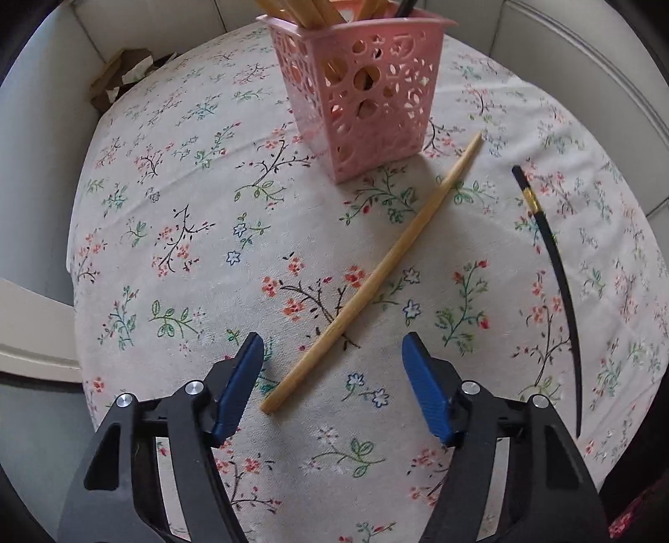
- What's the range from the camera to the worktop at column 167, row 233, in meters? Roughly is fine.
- 0.15 m
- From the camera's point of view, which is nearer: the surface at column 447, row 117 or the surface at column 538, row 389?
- the surface at column 538, row 389
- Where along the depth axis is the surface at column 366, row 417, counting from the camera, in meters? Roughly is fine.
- 0.11 m
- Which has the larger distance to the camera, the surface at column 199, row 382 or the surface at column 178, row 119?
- the surface at column 178, row 119
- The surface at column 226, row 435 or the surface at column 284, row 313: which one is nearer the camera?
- the surface at column 226, row 435
